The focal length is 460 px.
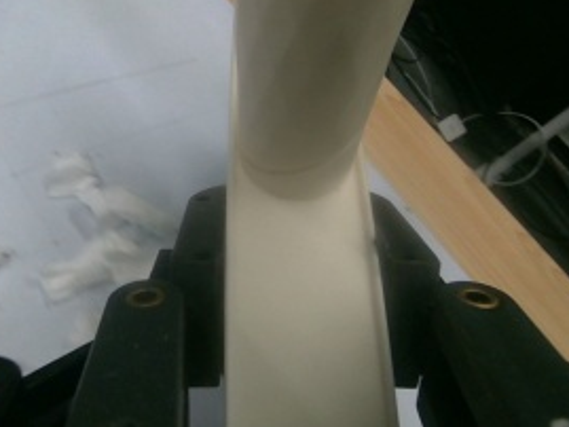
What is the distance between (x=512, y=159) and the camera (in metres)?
1.39

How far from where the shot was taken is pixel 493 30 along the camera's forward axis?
4.768 ft

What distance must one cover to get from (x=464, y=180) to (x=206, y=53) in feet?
0.59

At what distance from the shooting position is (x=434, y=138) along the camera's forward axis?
31.0 cm

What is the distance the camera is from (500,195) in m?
1.51

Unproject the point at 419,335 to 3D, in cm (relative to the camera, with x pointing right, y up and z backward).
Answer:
(2.3, -2.1, -8.0)

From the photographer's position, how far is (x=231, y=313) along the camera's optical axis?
78 millimetres

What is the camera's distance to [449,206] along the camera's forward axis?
10.97 inches

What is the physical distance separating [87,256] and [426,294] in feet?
0.38

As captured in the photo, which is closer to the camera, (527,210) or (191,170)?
(191,170)

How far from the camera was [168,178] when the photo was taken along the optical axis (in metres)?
0.18

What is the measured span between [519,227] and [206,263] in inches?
10.72

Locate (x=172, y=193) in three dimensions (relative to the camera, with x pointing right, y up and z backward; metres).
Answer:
(-0.044, 0.008, -0.178)

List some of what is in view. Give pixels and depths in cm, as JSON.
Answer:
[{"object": "brush", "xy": [309, 172], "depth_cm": 9.3}]

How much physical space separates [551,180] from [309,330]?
6.069 ft

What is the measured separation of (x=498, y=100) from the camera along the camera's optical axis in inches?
58.45

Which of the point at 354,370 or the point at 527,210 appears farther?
the point at 527,210

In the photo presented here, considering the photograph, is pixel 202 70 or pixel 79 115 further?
pixel 202 70
